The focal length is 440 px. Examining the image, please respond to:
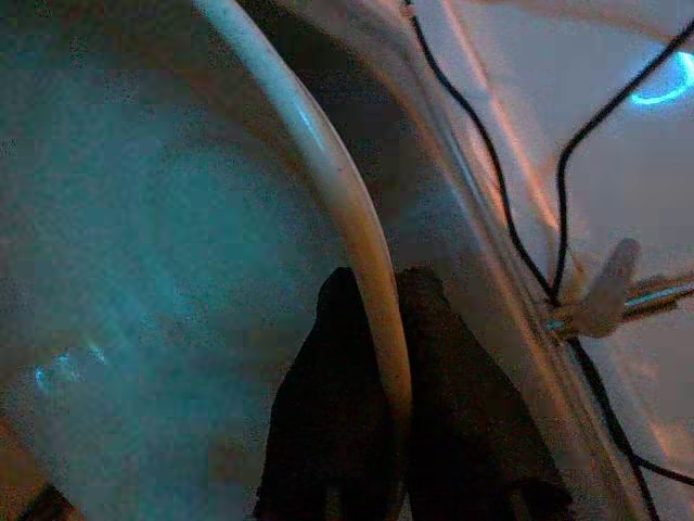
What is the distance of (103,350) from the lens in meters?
0.156

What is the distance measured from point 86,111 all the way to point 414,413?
0.114m

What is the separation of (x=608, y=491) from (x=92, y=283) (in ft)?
1.221

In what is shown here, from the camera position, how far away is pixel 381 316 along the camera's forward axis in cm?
6.4

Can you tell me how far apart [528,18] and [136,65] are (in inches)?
14.31

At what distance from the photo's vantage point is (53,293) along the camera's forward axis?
0.151 metres

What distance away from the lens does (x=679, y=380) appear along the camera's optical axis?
0.357 meters

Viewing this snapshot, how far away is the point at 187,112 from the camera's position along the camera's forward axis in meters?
0.105

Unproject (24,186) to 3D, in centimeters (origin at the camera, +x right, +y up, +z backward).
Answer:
(-9.9, 2.1, -13.2)

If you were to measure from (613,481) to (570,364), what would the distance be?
90 mm

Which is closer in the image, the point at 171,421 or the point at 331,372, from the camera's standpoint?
the point at 331,372

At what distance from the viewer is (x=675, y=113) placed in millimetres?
317

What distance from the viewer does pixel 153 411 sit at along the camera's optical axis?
0.505ft

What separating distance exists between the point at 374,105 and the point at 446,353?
254mm

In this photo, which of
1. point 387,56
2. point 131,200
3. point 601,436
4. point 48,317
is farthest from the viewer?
point 601,436

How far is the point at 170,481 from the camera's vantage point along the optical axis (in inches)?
5.80

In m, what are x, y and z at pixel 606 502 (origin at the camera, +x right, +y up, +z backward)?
(0.192, -0.181, -0.314)

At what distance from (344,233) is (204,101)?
6.0cm

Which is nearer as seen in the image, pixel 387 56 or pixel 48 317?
pixel 48 317

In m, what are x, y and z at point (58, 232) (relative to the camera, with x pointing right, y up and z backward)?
(-0.095, 0.007, -0.142)

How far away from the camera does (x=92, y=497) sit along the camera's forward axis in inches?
5.71

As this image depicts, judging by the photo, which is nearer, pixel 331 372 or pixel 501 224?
pixel 331 372

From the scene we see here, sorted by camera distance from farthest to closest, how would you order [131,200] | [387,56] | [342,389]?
[387,56], [131,200], [342,389]
